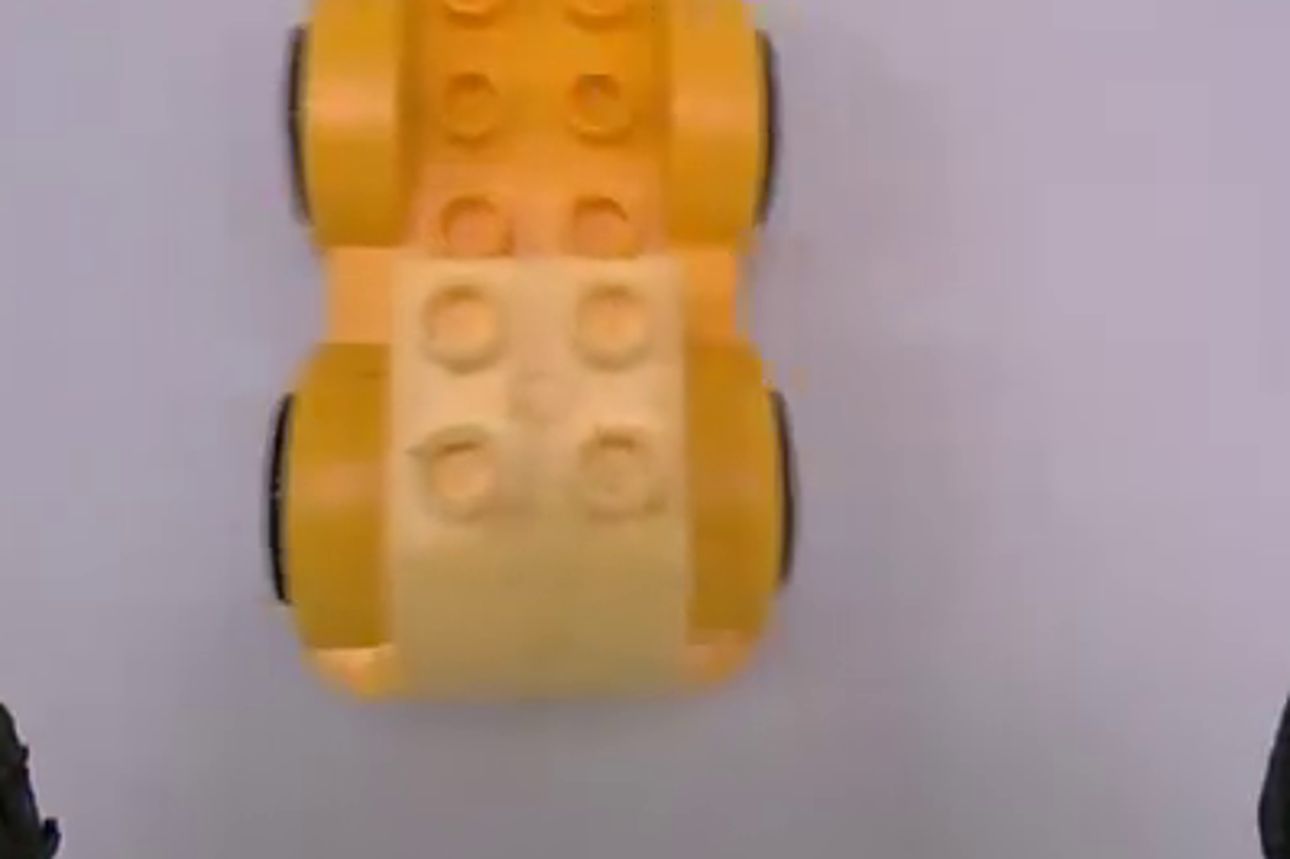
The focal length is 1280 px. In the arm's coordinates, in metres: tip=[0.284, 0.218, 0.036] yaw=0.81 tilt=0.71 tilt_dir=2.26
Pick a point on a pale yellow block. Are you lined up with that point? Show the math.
Pale yellow block: at (539, 484)
Going straight down, the gripper lands at: (596, 707)
Gap right in the image ≈ -0.009 m
Gap up in the image ≈ 0.025 m
Image right, in the arm's axes = (cos(yaw), sin(yaw)) = (cos(0.81), sin(0.81)) = (0.689, 0.724)
Image up, in the arm's axes = (-sin(yaw), cos(yaw)) = (-0.724, 0.689)
Move = gap right × image right + gap up × image up = -0.009 × (0.689, 0.724) + 0.025 × (-0.724, 0.689) = (-0.024, 0.011) m
New position = tip + move = (0.284, 0.218) + (-0.024, 0.011) = (0.260, 0.229) m
Length of the move = √((-0.024)² + 0.011²) = 0.026 m
Lined up (within 0.02 m)? 0.026 ≥ 0.02, so no
